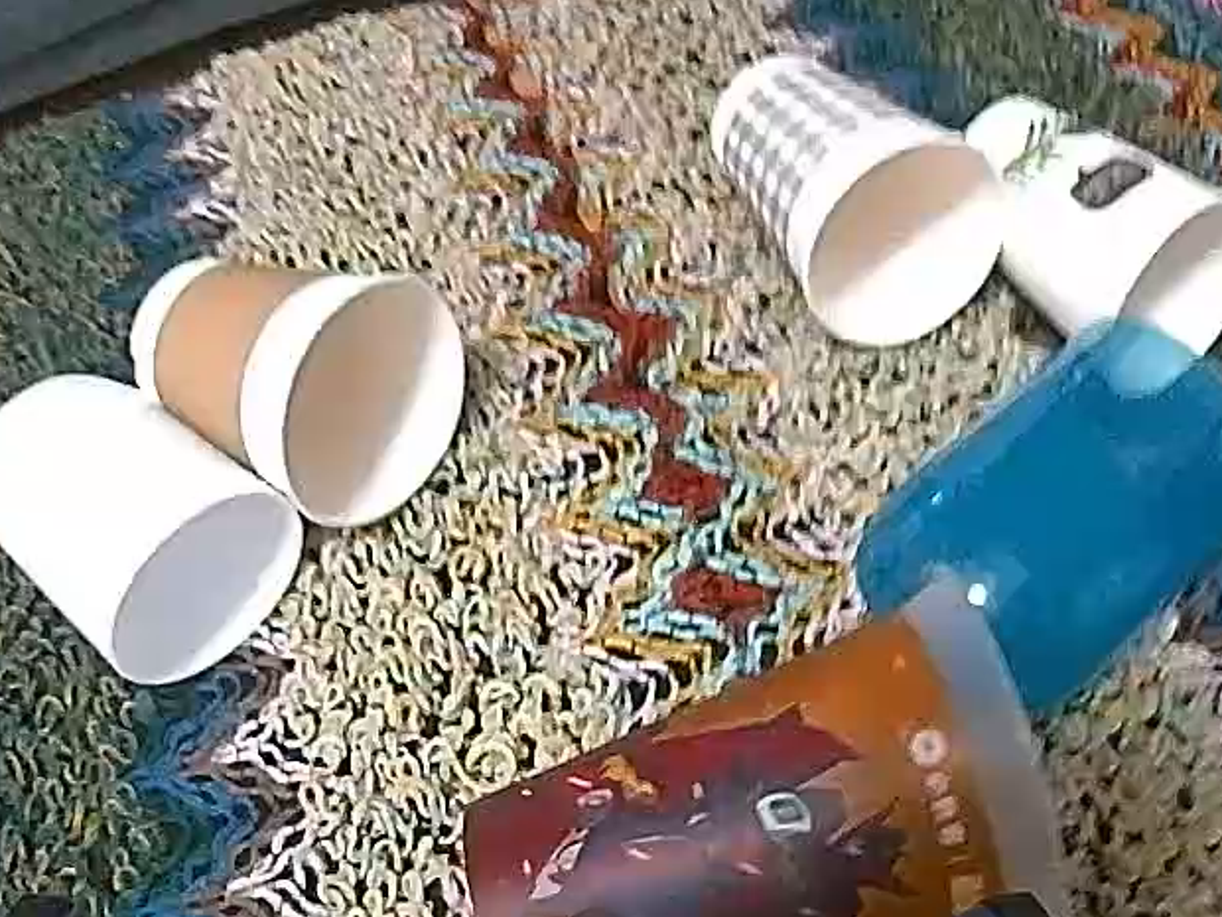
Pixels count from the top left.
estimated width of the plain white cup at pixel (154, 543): 59 mm.
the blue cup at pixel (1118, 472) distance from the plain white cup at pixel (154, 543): 234 mm.
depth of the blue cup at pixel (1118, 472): 259 mm.
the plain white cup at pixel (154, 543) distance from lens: 293 mm.
